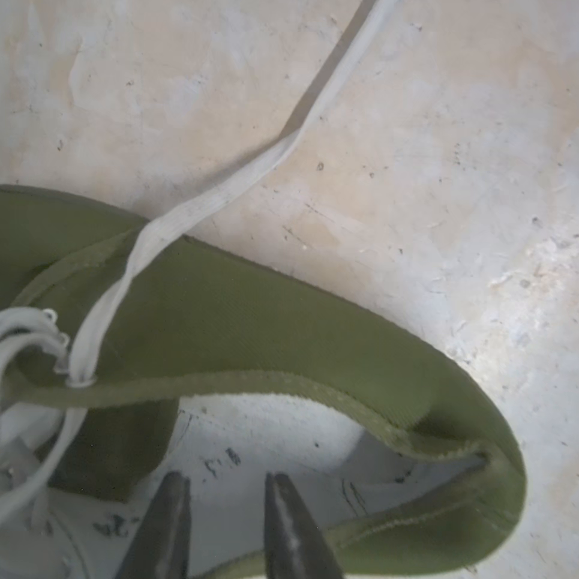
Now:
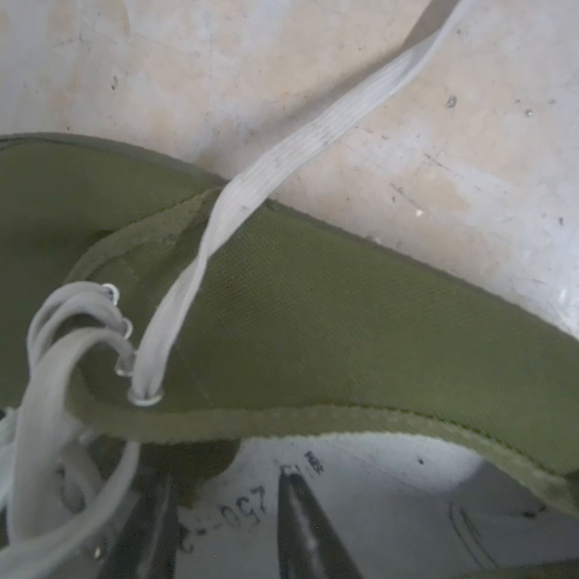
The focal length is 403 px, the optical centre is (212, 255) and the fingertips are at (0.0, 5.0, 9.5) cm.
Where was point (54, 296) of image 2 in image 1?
out of view
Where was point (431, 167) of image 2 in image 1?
[310, 213]
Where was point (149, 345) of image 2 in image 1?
[82, 341]
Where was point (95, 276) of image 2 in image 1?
[37, 302]
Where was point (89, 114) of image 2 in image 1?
[36, 170]
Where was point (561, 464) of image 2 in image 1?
[402, 420]
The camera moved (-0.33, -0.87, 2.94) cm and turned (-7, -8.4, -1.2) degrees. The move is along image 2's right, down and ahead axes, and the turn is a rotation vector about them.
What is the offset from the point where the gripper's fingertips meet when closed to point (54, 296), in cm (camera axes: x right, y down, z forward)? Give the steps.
Match in image 1: out of view, so can't triangulate
Depth ≈ 10.1 cm
Right of the camera = (x - centre x) × depth / focal length = (54 - 212) × 10.1 / 403 = -4.0 cm
Down from the camera = (y - centre y) × depth / focal length = (296 - 255) × 10.1 / 403 = 1.0 cm
From the fingertips = (right, down, depth) - fingertips = (-4.0, 1.0, 10.1) - (0.0, 5.0, 9.5) = (-4.0, -4.0, 0.6) cm
Between the fingers? no
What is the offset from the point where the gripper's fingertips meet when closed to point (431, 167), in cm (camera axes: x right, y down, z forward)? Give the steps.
Match in image 1: (310, 213)
Lens distortion: small
Corrected for the turn = (310, 213) rotated by (7, 8.4, 1.2) degrees = (380, 162)
Disparity in x = 380 - 431 = -51 px
Pixels from centre = 380 - 212 = 168 px
Depth = (focal length × move right - pixels from centre × move ahead) / disparity = (403 × (-0.33) - 168 × 2.94) / (-51) = (-132.99 - 493.92) / (-51) = -626.91 / (-51) = 12.3 cm
Right of the camera ≈ 6.7 cm
Down from the camera ≈ -2.5 cm
From the fingertips = (right, down, depth) - fingertips = (6.7, -2.5, 12.3) - (0.0, 5.0, 9.5) = (6.7, -7.5, 2.8) cm
Between the fingers? no
